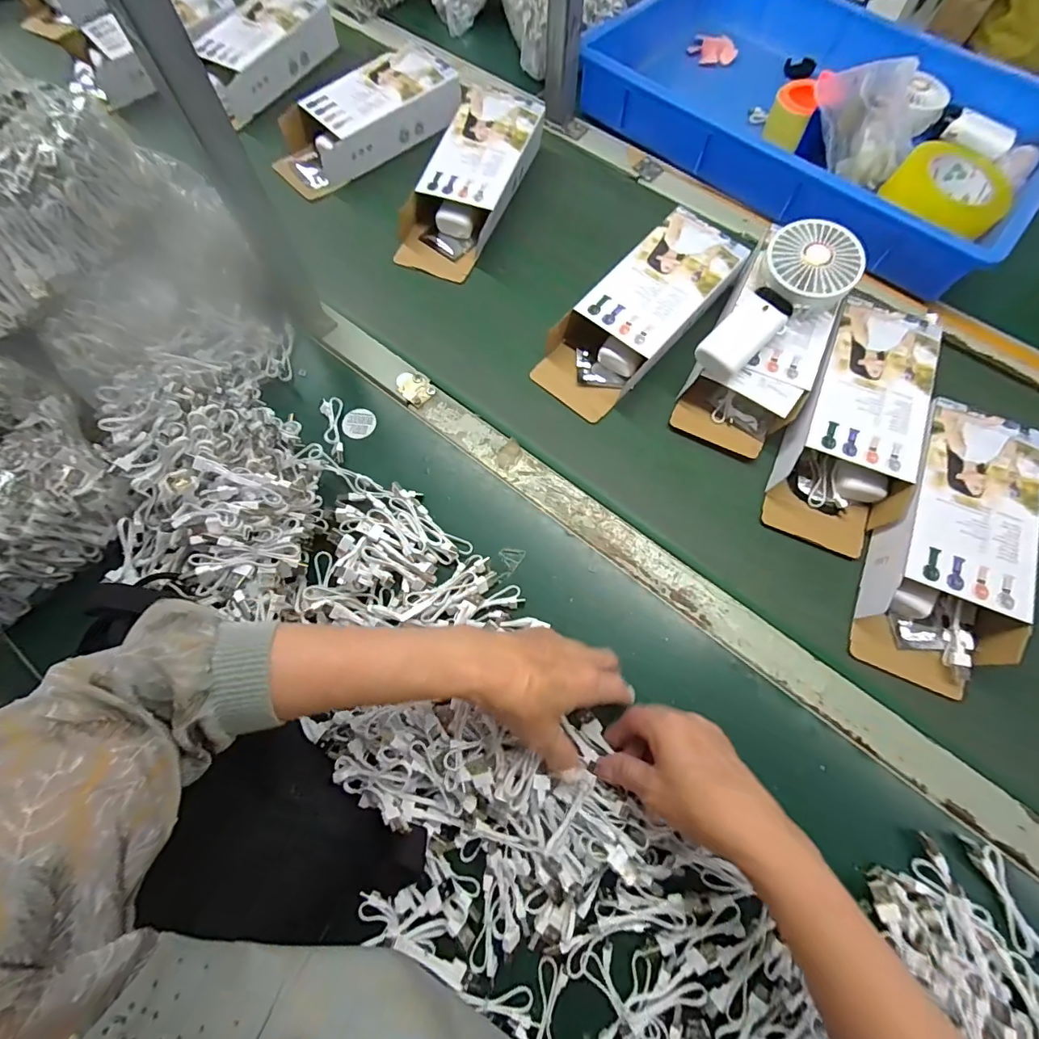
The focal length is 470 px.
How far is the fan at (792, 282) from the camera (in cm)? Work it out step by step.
Endpoints: (843, 227), (716, 379)
Physical span: about 19.6 cm
Span in the image = sqrt((843 - 716)^2 + (379 - 227)^2) = 198 px
Depth = focal length * physical span / span in the image = 470 * 19.6 / 198 = 46.5 cm
